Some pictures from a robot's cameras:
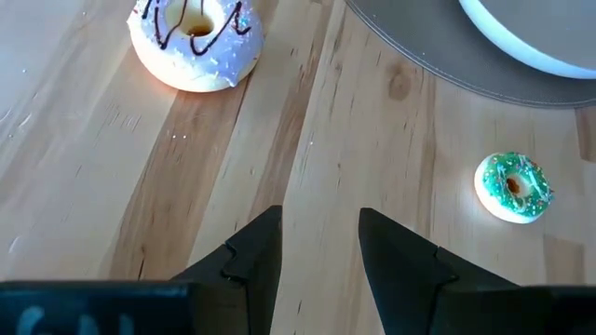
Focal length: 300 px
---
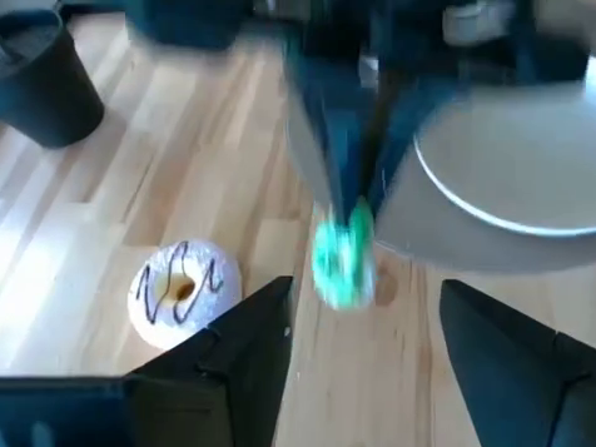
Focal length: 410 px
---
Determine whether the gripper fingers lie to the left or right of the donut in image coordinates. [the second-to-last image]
left
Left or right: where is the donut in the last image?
left
